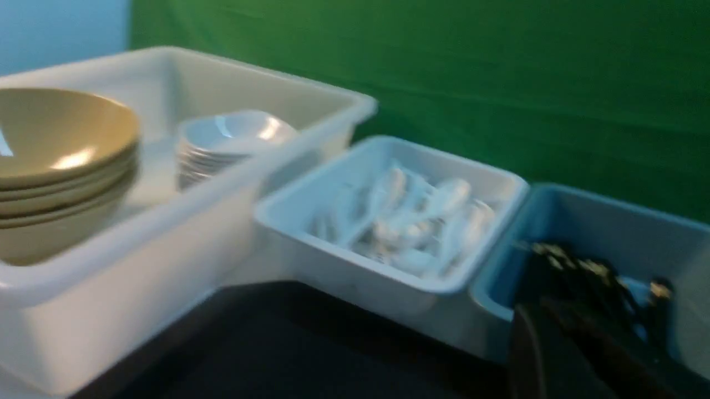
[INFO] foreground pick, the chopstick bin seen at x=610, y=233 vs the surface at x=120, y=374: the surface at x=120, y=374
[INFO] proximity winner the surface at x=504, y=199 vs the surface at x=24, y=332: the surface at x=24, y=332
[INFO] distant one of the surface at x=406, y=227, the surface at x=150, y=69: the surface at x=150, y=69
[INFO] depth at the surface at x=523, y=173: 0.668 m
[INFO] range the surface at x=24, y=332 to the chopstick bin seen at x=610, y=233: 0.596 m
